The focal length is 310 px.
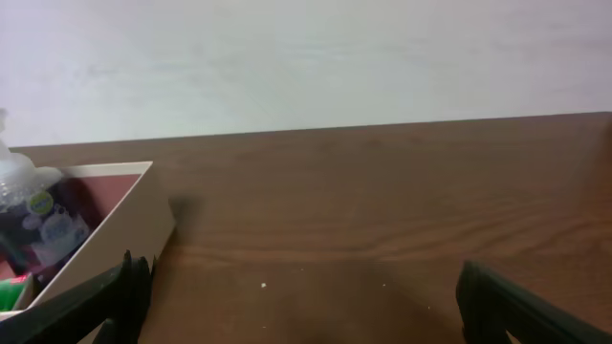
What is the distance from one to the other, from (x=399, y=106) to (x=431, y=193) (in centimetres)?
24.1

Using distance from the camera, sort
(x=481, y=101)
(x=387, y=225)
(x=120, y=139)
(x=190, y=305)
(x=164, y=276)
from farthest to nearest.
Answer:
(x=120, y=139) → (x=481, y=101) → (x=387, y=225) → (x=164, y=276) → (x=190, y=305)

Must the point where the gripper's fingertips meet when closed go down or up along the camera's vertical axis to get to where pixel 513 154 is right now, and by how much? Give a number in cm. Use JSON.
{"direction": "up", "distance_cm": 6.0}

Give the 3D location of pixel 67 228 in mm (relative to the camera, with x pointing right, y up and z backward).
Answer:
(-253, -63, -330)

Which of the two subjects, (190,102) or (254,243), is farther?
(190,102)

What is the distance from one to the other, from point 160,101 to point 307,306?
492mm

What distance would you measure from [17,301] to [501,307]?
0.372 meters

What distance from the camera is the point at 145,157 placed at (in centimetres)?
56.4

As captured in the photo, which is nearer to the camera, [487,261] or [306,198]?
[487,261]

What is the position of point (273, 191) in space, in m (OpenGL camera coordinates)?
(-0.042, -0.030, -0.438)

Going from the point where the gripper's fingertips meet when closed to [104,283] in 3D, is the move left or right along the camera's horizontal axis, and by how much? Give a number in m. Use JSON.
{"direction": "left", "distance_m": 0.048}

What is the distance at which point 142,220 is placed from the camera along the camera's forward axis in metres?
0.313

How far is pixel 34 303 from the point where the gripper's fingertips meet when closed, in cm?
19.7

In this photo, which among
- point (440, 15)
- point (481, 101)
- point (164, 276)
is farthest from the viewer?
point (481, 101)

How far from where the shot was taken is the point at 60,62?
55.8 cm

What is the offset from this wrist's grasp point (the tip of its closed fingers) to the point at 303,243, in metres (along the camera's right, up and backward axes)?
(0.001, -0.046, -0.249)

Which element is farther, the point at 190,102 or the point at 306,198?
the point at 190,102

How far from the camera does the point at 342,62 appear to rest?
55.0cm

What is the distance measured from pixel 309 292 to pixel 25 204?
11.06 inches

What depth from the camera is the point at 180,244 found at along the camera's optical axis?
358mm

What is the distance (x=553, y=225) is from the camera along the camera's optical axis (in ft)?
1.102

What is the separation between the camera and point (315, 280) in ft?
0.982

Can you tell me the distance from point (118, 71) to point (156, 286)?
0.437 metres

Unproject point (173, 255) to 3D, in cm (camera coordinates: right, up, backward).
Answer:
(-14.4, -9.5, -34.3)

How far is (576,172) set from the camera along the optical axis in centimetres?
42.0

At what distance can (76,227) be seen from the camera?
0.342 m

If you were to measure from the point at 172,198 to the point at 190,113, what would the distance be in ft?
0.746
